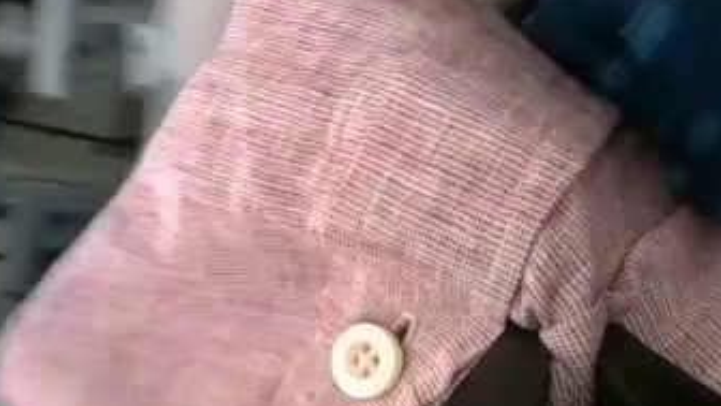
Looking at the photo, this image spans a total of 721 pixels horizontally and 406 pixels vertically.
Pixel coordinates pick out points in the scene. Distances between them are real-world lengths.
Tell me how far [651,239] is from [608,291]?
11 mm

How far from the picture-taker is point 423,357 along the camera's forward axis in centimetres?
9.9

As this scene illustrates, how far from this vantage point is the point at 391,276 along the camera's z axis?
0.10m

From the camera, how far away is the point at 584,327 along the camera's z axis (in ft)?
0.28

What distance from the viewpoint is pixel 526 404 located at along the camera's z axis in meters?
0.07

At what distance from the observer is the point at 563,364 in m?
0.09

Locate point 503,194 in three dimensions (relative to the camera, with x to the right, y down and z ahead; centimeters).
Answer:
(1.9, -0.1, 9.3)

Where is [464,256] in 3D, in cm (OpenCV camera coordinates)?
(1.5, 0.7, 9.5)

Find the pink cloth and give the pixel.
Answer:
[340,175]

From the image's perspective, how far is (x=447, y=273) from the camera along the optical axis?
97 millimetres

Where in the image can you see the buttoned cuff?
[363, 361]

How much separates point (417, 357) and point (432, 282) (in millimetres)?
11

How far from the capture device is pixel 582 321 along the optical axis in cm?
8.7

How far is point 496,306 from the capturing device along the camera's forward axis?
9.2 centimetres
